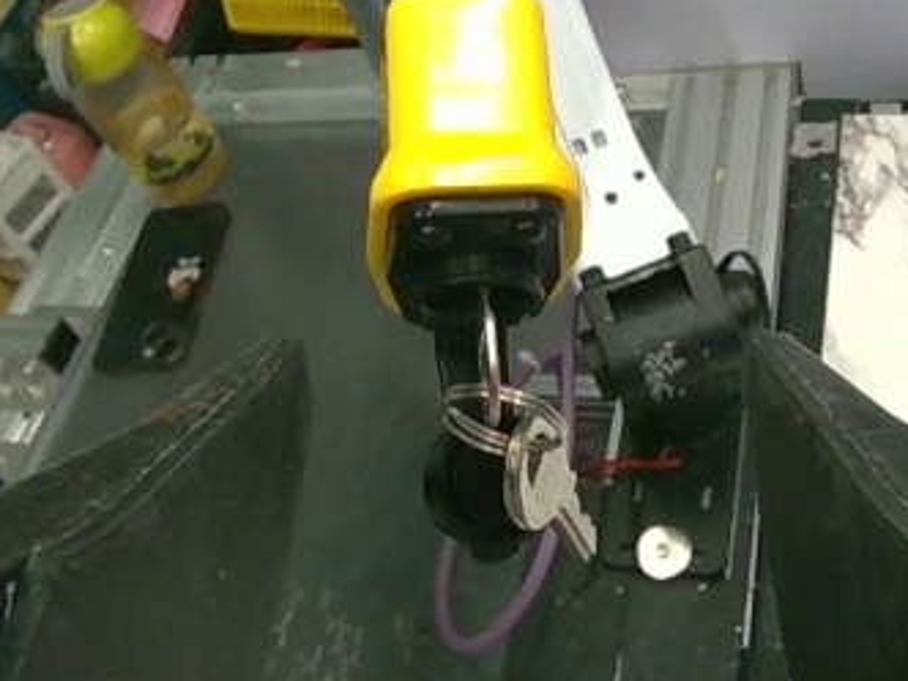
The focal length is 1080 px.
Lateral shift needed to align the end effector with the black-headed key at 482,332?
left 7 mm
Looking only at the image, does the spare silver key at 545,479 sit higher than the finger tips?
no
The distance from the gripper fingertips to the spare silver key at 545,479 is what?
around 32 mm
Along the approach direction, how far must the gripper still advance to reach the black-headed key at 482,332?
around 7 mm
